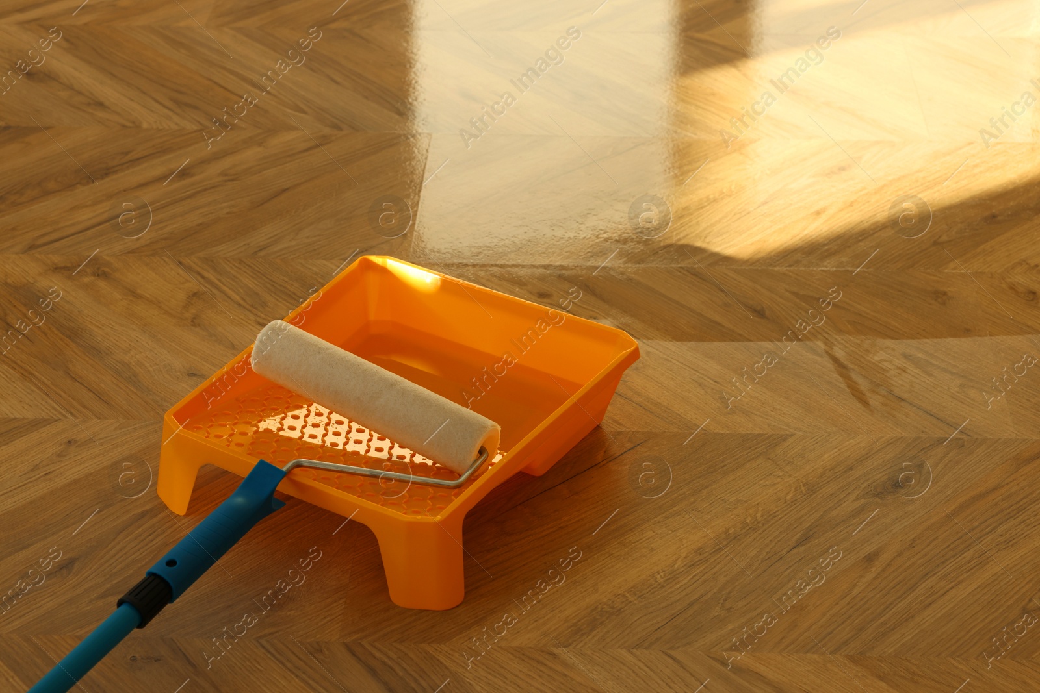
The width across the tray leg at (424, 562) works out to 0.06 m.
The orange paint tray measures 0.31 m across.
The distance from the camera to the white roller sleeve is 1.36 m.
The real width of the white roller sleeve is roughly 0.05 m.
Tip to tip, the white roller sleeve measures about 0.22 m.
